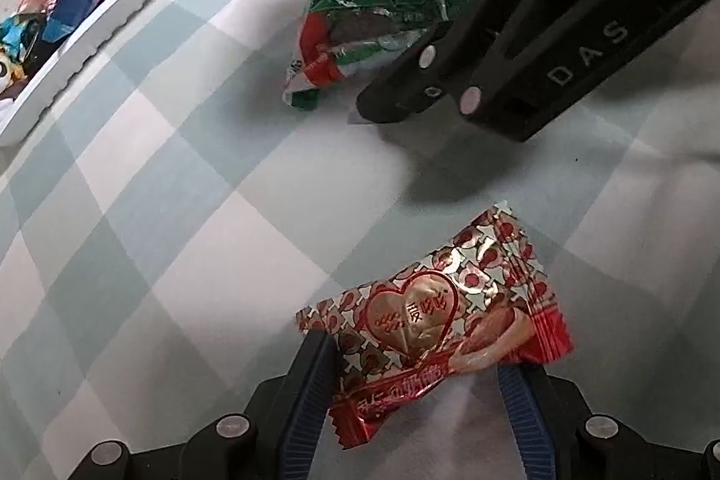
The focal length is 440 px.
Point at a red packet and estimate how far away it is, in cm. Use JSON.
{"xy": [474, 306], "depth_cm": 10.5}
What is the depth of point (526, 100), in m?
0.095
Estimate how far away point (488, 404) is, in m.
0.123
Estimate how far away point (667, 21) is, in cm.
7.3
